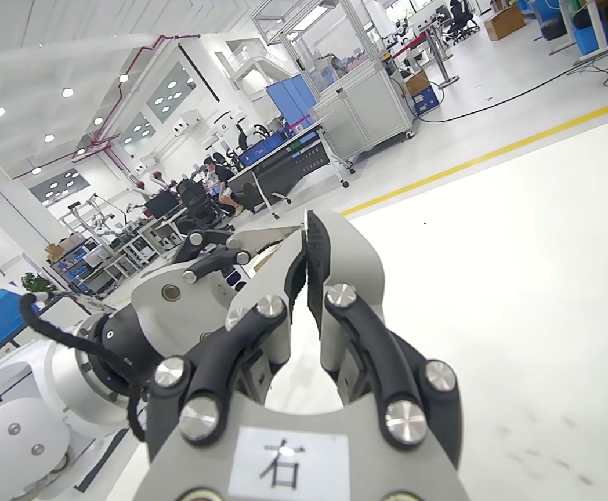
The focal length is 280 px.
Quick one: depth of the spot at pixel 419,361? I need it in cm. A rough figure will do. Number only. 8
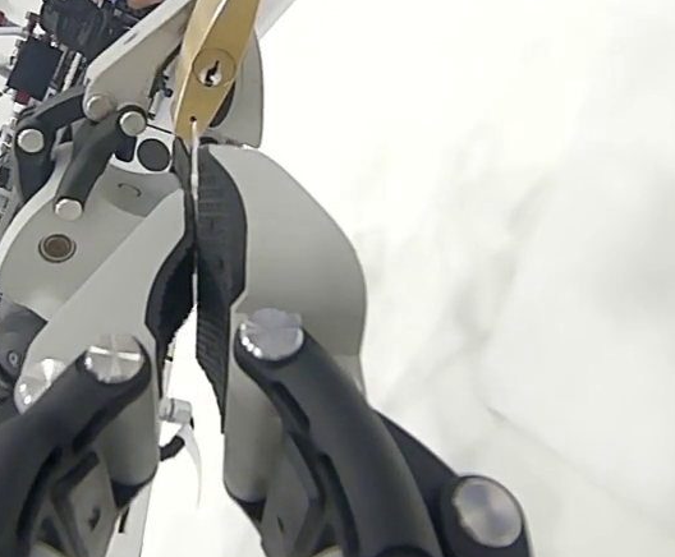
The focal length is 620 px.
Quick one: depth of the brass lock at 220,40? I need it in cm. A rough figure will do. Number only. 15
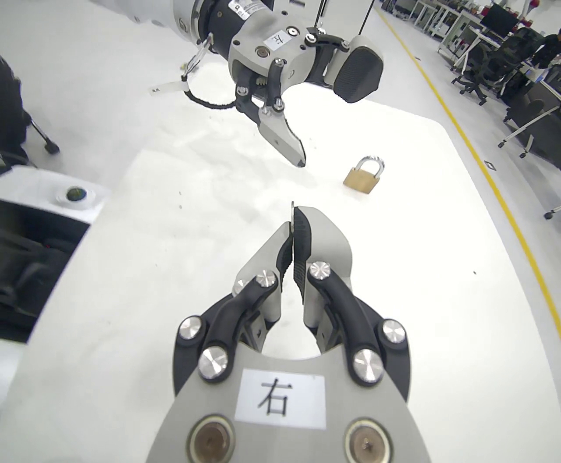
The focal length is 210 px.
Quick one: depth of the spot at pixel 503,129? I need it in cm. A rough figure will do. Number only. 258
